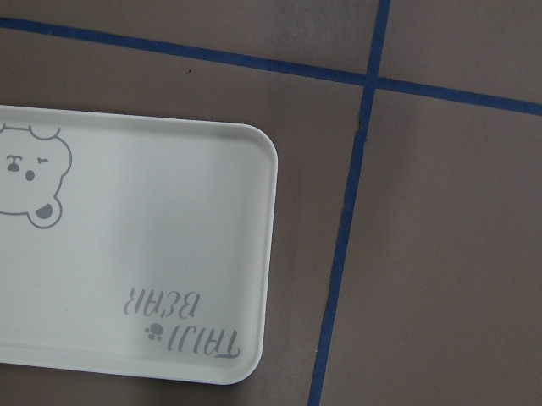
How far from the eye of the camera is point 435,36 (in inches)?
13.57

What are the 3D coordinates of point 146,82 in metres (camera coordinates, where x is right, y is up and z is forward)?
(-0.112, 0.106, 0.348)

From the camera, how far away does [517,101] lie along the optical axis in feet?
1.126

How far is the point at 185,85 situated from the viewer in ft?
1.141

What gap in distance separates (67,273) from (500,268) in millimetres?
383

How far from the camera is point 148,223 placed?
0.347 metres

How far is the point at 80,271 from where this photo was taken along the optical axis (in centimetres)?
34.7

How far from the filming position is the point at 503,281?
343mm

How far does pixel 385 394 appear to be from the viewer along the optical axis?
1.130 ft

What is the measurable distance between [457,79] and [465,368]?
0.254m

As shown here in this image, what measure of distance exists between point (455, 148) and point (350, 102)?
0.101 meters

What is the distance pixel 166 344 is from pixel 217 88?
0.760ft

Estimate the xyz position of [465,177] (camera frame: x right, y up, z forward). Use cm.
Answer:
(17.0, 2.2, 34.4)

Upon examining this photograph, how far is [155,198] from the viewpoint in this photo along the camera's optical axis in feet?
1.138

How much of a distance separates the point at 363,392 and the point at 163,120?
0.975 ft

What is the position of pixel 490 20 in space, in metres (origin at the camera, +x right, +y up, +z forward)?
(0.193, 0.160, 0.344)

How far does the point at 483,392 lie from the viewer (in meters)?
0.343

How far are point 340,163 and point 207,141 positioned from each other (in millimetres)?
119
